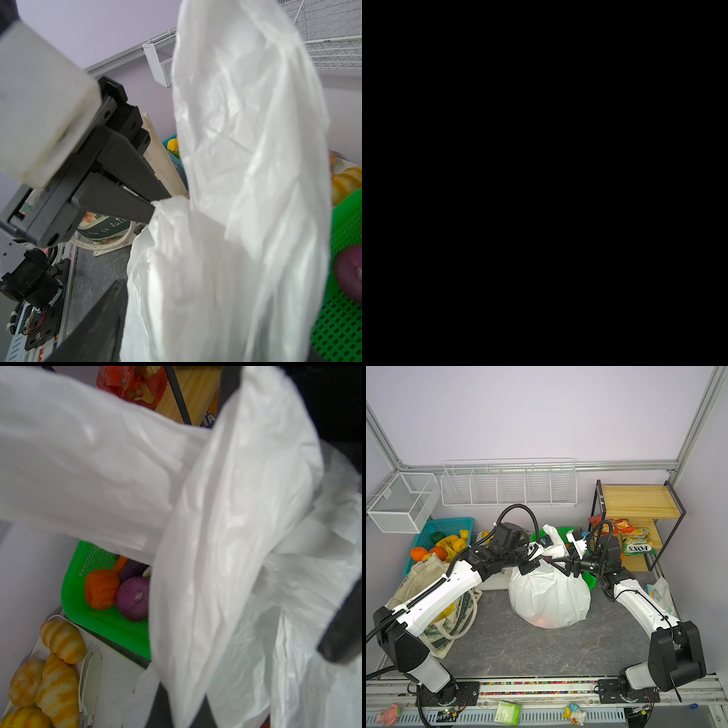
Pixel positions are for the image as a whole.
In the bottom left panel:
Prompt: Give me the width of the orange vegetable at 101,593, please.
A. 9.9 cm
B. 6.0 cm
Response: B. 6.0 cm

Prompt: dist the orange vegetable at 101,593 to the green basket at 107,623?
A. 5.3 cm
B. 2.8 cm
Response: A. 5.3 cm

